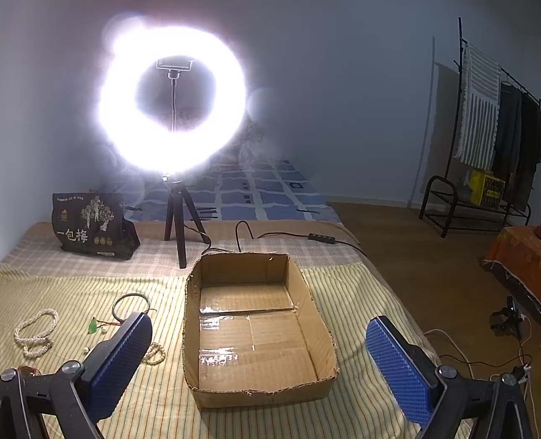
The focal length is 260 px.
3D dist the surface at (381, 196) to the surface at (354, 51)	3.9 ft
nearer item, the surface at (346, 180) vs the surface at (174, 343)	the surface at (174, 343)
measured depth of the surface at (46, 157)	2.0 ft
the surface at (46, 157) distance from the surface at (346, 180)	6.2 ft
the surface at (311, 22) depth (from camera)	4.6 ft
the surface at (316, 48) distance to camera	4.9 ft
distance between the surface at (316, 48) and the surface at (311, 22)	0.7 ft
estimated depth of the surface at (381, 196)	6.7 ft
